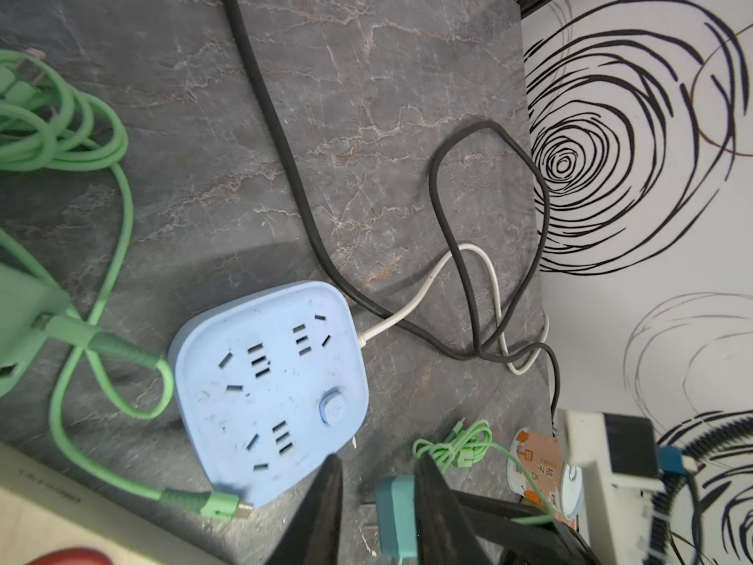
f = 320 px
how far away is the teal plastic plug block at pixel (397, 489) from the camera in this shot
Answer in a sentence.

The range from the camera to the teal plastic plug block at pixel (397, 489) is 217 millimetres.

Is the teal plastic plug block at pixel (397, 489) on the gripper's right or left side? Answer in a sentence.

Aligning the TCP with the teal plastic plug block at pixel (397, 489) requires a shift to the right.

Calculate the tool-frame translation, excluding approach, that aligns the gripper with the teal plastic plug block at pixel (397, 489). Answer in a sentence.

To line the gripper up with the teal plastic plug block at pixel (397, 489) in its own frame, it should move 12 millimetres to the right and 127 millimetres down.

